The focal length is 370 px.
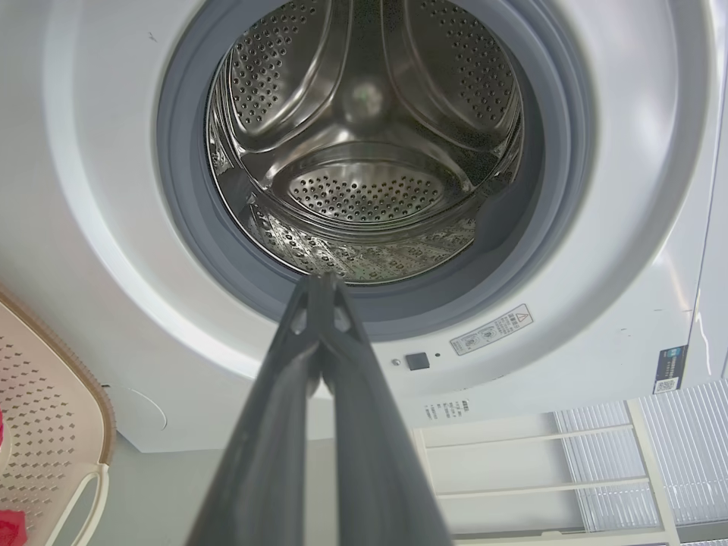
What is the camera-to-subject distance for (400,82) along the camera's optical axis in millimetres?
601

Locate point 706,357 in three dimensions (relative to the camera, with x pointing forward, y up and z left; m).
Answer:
(0.380, -0.081, -0.327)

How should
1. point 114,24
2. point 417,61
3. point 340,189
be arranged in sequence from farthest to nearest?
1. point 340,189
2. point 417,61
3. point 114,24

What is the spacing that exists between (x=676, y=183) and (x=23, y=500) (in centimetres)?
66.2

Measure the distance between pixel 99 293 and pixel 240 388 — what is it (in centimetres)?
18.6

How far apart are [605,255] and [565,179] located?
0.085m

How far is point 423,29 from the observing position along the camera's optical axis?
0.558 metres

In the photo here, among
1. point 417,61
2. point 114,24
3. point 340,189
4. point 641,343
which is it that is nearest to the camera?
point 114,24

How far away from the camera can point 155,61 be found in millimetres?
258

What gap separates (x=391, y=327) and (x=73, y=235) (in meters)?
0.321

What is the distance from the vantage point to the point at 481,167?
2.226ft

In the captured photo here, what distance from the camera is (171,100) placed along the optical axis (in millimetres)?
273

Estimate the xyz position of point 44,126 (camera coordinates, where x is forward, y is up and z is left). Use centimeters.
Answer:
(26.6, 11.7, 25.4)

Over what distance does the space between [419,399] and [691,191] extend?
0.303 m

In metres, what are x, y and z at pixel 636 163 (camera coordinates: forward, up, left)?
(0.289, 0.081, -0.200)

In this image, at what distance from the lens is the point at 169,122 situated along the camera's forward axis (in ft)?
0.925

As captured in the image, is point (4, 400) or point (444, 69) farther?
point (444, 69)

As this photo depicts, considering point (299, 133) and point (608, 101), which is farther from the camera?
point (299, 133)

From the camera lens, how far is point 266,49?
1.934 feet

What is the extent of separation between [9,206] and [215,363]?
0.825 feet

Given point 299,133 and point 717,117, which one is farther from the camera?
point 299,133

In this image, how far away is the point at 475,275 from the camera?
372 millimetres

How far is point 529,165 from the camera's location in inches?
12.00
